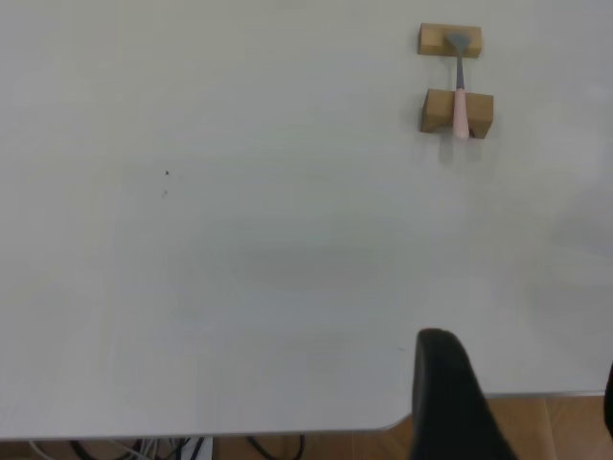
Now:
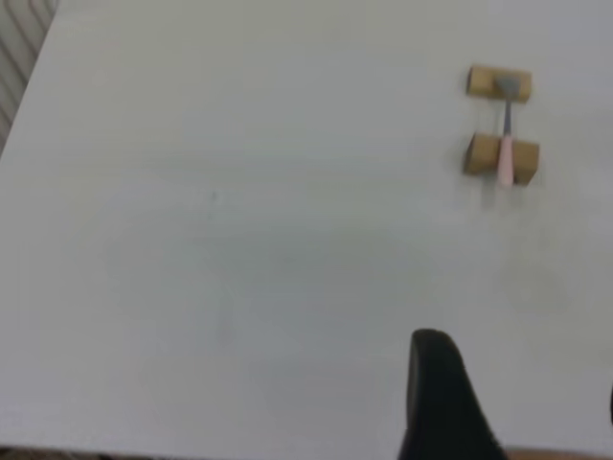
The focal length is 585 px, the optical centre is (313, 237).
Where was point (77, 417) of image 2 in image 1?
[42, 409]
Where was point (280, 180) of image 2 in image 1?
[235, 153]
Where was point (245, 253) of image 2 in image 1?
[205, 229]
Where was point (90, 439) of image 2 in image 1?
[58, 429]
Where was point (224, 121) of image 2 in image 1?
[173, 97]
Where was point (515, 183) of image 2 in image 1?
[472, 136]
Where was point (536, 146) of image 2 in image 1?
[490, 97]
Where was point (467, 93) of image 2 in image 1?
[419, 51]
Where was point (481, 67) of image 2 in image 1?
[430, 25]
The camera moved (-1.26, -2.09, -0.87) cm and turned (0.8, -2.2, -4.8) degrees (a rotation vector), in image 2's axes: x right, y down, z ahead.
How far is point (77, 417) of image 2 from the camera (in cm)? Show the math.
Match in image 1: (42, 409)
Lens distortion: small
Without the rotation = (42, 409) rotated by (-0.8, 2.2, 4.8) degrees = (54, 393)
Shift in y = 393 − 417 = -24 px
Pixels from centre = 393 − 237 = 156 px
Depth = (focal length × move down − pixels from centre × move ahead) ÷ shift = (585 × (-2.09) − 156 × (-0.87)) ÷ (-24) = (-1222.65 − (-135.72)) ÷ (-24) = -1086.93 ÷ (-24) = 45.3 cm
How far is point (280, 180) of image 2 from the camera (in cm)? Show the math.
Match in image 1: (235, 153)
Lens distortion: small
Without the rotation = (235, 153) rotated by (-0.8, 2.2, 4.8) degrees = (265, 156)
Shift in y = 156 − 180 = -24 px
Pixels from centre = 156 − 237 = -81 px
Depth = (focal length × move down − pixels from centre × move ahead) ÷ shift = (585 × (-2.09) − (-81) × (-0.87)) ÷ (-24) = (-1222.65 − 70.47) ÷ (-24) = -1293.12 ÷ (-24) = 53.9 cm
